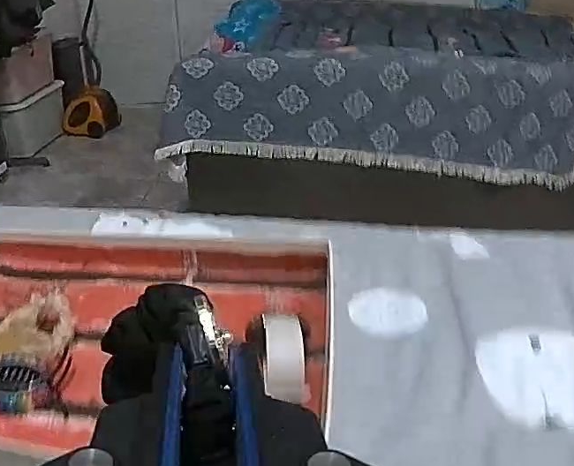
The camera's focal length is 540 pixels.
Is the distance from the camera to point (559,213) smaller than the distance from the camera to point (560,44)? True or false?
Answer:
True.
depth check: point (336,87) vs point (79,144), which is farther
Answer:
point (79,144)
Quick one: depth of point (59,89)? [m] Just the number.
Answer:
3.04
Point (255,215) or point (38,66): which one is farther away from the camera?
Answer:
point (38,66)
